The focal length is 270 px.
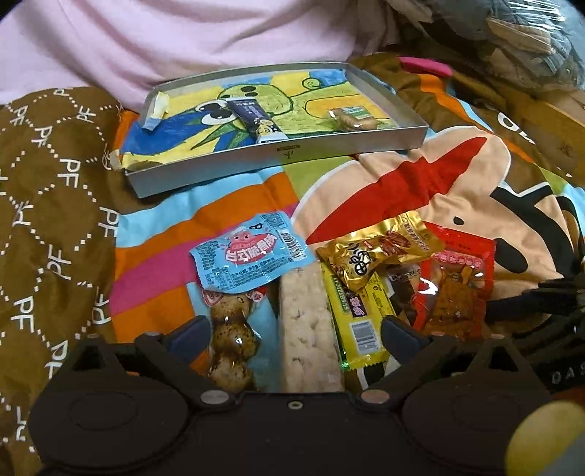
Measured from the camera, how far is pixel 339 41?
0.439 m

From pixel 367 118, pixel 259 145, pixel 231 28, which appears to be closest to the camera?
pixel 259 145

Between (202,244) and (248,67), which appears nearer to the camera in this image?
(202,244)

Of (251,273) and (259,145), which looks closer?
(251,273)

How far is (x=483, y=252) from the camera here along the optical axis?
0.718 ft

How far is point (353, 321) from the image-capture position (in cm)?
20.1

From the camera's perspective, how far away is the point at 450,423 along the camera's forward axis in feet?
0.142

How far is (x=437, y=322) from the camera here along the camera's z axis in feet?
0.594

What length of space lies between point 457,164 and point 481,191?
5.5cm

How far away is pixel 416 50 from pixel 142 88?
1.928ft

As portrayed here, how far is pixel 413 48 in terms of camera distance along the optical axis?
0.465m

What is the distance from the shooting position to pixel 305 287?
0.667ft

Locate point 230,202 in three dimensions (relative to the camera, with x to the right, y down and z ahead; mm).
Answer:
(-63, -48, 259)

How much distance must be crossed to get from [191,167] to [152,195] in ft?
0.233

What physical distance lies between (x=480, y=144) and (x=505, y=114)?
21.4cm

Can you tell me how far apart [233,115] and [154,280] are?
0.256m

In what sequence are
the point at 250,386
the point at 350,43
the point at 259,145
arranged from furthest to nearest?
the point at 350,43 > the point at 259,145 > the point at 250,386

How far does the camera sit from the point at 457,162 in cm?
28.4

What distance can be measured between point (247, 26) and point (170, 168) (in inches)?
13.39

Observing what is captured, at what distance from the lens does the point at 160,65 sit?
32.9cm

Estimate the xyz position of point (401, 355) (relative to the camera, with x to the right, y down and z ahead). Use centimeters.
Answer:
(4.8, 4.7, 11.1)

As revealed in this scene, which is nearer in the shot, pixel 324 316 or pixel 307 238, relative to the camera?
pixel 324 316

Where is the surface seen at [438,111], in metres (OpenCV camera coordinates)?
(0.212, -0.208, 0.327)
